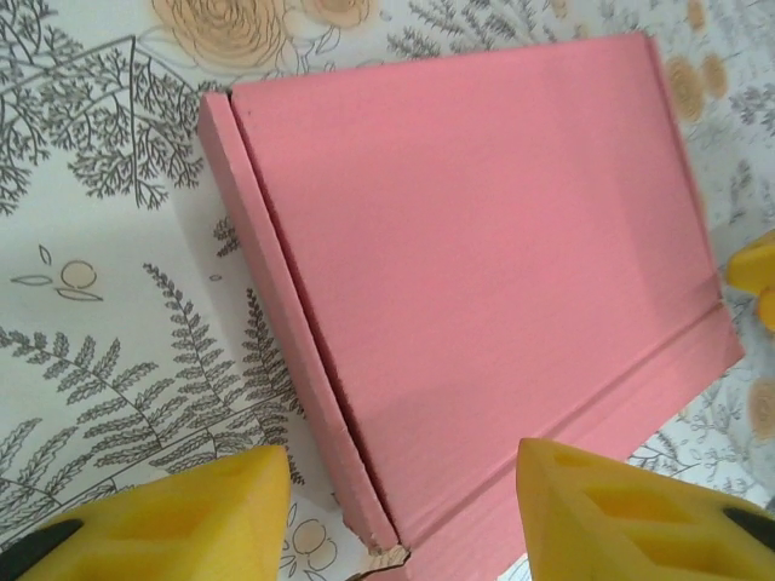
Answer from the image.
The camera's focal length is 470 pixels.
Distance the end effector must still advance to come level with the pink box near <472, 230>? [millimetres]
74 millimeters

Q: lateral offset of the pink box near <472, 230> from the end effector's fingertips. [millimetres]
24 millimeters to the right

